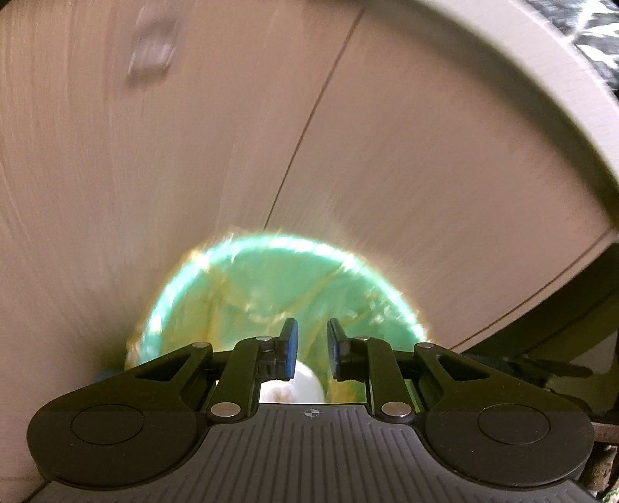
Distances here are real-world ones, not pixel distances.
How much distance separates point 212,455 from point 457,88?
28.5cm

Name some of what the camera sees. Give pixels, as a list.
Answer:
- bowl (305, 382)
- green trash bin (271, 286)

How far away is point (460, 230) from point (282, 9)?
287mm

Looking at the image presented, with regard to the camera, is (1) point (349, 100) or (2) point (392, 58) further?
(1) point (349, 100)

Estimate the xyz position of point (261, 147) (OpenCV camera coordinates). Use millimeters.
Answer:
(-51, -115, 292)

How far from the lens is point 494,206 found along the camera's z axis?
26.5 cm

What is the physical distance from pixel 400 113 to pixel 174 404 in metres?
0.272

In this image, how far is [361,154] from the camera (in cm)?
27.9

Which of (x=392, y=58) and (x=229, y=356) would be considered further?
(x=392, y=58)

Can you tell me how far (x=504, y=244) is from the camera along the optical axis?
0.288m

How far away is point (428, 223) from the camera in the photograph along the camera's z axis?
1.002 ft

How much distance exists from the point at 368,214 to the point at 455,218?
101 mm

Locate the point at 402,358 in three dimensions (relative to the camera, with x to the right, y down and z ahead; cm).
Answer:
(3.2, 3.5, 9.1)

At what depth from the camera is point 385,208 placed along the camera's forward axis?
1.022 feet

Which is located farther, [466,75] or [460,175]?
[460,175]

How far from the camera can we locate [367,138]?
0.265 m

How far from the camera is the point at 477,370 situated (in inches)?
2.80
